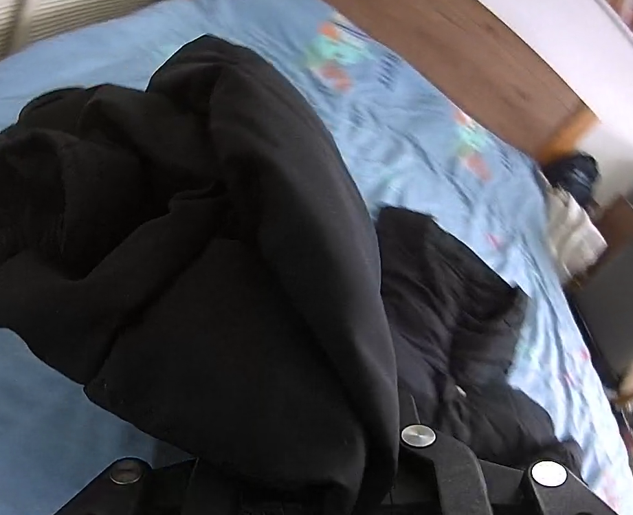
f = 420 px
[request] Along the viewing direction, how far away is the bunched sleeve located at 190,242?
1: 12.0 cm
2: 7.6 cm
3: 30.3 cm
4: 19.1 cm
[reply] 2: 7.6 cm
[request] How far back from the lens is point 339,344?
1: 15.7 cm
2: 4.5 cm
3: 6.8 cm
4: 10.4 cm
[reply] 3: 6.8 cm
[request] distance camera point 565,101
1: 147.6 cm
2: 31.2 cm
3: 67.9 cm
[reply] 1: 147.6 cm
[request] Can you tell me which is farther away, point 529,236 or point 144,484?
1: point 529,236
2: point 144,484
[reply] 1: point 529,236
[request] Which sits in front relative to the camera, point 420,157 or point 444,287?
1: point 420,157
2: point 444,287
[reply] 2: point 444,287
